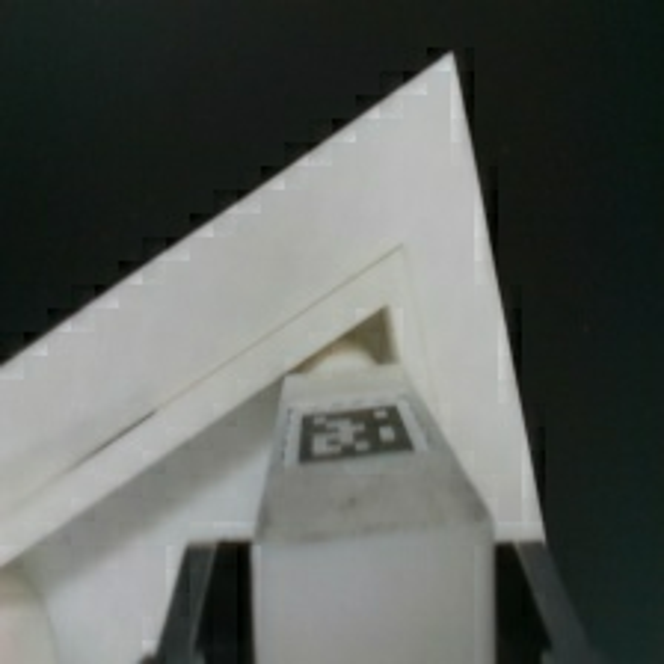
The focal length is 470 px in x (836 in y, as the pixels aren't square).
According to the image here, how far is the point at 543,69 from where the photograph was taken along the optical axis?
142 millimetres

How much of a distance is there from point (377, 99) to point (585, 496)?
0.326 feet

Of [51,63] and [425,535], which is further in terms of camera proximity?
[51,63]

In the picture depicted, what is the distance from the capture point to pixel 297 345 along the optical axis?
0.122 m

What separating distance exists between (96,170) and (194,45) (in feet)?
0.122

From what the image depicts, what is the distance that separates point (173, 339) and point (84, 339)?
0.90 inches

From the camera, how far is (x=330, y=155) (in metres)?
0.118

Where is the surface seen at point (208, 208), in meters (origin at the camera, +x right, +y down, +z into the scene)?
(-0.040, -0.021, 0.146)

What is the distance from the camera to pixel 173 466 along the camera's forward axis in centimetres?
15.2

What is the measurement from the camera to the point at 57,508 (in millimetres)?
127

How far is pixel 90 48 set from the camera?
142 millimetres

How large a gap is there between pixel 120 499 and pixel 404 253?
0.339ft

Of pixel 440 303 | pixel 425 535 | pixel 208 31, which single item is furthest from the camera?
pixel 208 31

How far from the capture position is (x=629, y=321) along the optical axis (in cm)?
14.9

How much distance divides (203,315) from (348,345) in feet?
0.126

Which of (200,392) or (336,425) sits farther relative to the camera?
(200,392)

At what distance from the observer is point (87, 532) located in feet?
0.507

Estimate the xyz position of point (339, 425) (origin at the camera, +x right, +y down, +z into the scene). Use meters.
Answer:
(0.000, 0.011, 0.089)

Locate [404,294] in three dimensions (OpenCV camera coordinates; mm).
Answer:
(17, -5, 121)

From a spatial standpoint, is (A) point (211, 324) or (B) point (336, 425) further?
(A) point (211, 324)

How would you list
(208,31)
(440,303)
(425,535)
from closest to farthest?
(425,535) < (440,303) < (208,31)

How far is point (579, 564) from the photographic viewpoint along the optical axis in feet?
0.514
